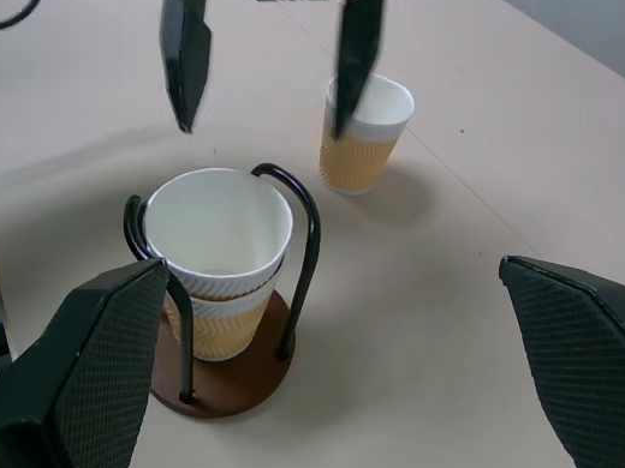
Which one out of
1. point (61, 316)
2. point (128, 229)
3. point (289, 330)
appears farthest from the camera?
point (289, 330)

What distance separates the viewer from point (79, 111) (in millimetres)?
424

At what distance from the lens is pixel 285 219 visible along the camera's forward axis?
0.771 ft

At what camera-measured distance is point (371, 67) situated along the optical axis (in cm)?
18.4

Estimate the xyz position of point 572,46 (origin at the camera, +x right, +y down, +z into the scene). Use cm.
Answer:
(40.4, -29.3, 74.9)

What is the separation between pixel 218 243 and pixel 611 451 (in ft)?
0.71

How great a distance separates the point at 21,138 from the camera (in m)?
0.39

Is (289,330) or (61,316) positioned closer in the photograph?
(61,316)

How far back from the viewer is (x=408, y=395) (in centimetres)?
31.7

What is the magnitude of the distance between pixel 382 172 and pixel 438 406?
21.9 cm

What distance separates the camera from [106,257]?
0.33 metres

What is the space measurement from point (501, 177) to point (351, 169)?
0.585 ft

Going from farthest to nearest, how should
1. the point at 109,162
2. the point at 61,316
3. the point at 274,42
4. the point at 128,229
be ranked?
the point at 274,42
the point at 109,162
the point at 128,229
the point at 61,316

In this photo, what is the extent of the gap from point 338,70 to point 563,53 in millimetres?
682

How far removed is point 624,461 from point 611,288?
0.03m

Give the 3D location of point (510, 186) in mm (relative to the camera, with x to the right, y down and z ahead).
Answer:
(196, -47, 481)

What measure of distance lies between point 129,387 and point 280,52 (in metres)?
0.53

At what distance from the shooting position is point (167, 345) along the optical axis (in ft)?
0.98

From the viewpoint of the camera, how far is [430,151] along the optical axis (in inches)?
19.25

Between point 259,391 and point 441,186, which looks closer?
point 259,391

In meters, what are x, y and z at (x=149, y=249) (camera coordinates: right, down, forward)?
(-0.072, 0.007, 0.205)

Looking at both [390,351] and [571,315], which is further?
[390,351]

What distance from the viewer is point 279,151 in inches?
17.34
